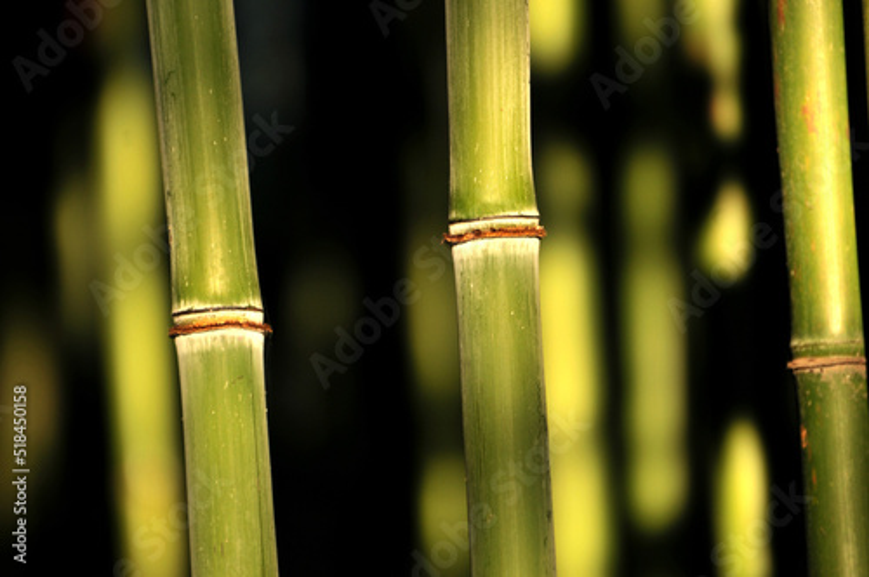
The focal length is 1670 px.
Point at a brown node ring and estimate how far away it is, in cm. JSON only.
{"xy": [218, 325], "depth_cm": 72.1}
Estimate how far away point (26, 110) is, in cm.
89.1
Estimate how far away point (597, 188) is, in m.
0.925
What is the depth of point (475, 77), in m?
0.732
